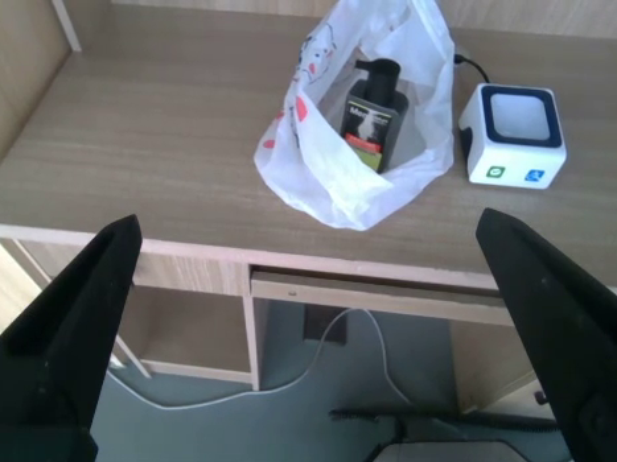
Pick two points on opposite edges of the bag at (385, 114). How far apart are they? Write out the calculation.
Real size ≈ 20.7 cm
Opposite edges: (284, 113), (453, 116)
Size in pixels = √((453 − 284)² + (116 − 113)²) = 169 px
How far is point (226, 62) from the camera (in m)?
0.64
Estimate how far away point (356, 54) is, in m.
0.61
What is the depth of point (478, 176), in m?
0.50
